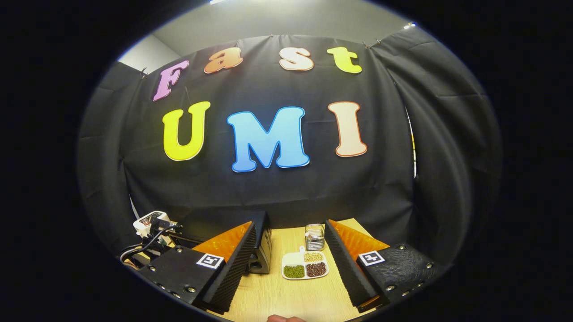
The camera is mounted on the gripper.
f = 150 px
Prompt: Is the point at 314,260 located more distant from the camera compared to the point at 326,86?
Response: nope

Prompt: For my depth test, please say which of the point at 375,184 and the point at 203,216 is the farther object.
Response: the point at 375,184

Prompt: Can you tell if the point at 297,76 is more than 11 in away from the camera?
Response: yep

